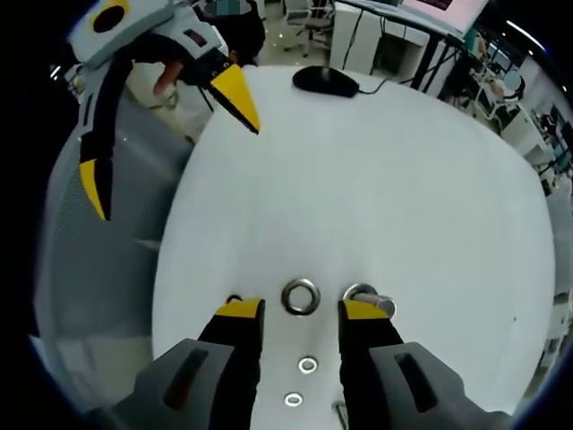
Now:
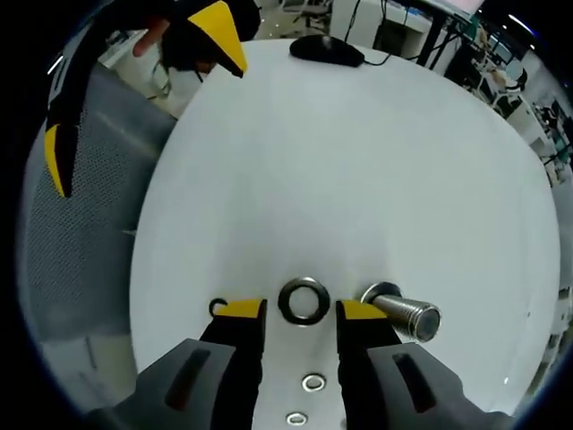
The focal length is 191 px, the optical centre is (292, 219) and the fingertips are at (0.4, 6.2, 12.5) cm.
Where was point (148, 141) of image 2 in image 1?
[166, 163]
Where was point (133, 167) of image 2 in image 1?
[154, 186]
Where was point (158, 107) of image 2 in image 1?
[169, 124]
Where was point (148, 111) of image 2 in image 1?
[165, 136]
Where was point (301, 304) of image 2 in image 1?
[298, 299]
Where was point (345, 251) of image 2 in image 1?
[333, 259]
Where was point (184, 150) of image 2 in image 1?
[202, 175]
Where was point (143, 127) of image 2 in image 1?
[162, 151]
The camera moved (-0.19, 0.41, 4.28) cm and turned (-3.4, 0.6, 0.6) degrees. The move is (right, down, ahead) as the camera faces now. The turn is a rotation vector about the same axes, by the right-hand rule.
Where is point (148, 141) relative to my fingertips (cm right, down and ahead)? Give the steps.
Same point in image 1: (166, 163)
Lens distortion: too large to triangulate
Depth by eye ≈ 16.0 cm
Right of the camera ≈ -16.9 cm
Down from the camera ≈ -9.1 cm
Offset = (right, down, depth) − fingertips = (-16.9, -9.1, 16.0) − (0.4, 6.2, 12.5) = (-17.3, -15.3, 3.5) cm
Between the fingers? no
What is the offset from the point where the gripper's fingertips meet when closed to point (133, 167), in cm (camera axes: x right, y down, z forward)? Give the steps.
Same point in image 1: (154, 186)
Lens distortion: too large to triangulate
Depth by eye ≈ 14.9 cm
Right of the camera ≈ -17.5 cm
Down from the camera ≈ -5.8 cm
Offset = (right, down, depth) − fingertips = (-17.5, -5.8, 14.9) − (0.4, 6.2, 12.5) = (-17.9, -12.0, 2.4) cm
Between the fingers? no
